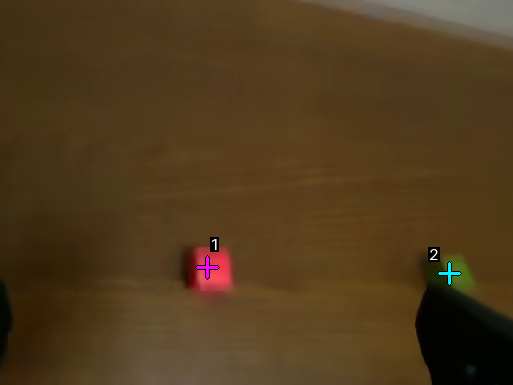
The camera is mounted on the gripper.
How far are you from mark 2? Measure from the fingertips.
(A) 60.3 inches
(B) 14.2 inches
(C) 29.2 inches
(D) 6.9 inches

B

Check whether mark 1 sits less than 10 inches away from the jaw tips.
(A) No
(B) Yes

B

